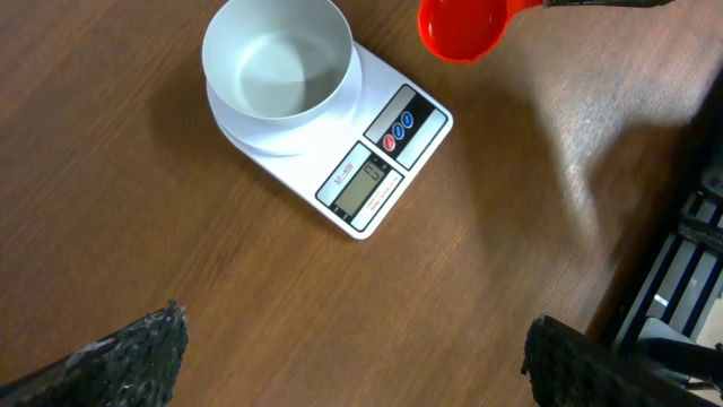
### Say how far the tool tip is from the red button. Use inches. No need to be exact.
11 inches away.

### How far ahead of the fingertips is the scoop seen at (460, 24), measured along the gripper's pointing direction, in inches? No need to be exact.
8 inches more.

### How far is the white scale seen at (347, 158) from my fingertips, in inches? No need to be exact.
About 10 inches straight-line.

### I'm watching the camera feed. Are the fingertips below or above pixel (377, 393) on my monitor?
The fingertips appear above pixel (377, 393) in the photo.

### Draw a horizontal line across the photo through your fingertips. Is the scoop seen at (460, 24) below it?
No.

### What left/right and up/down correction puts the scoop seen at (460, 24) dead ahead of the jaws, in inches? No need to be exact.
3 inches to the right and 3 inches up should do it.

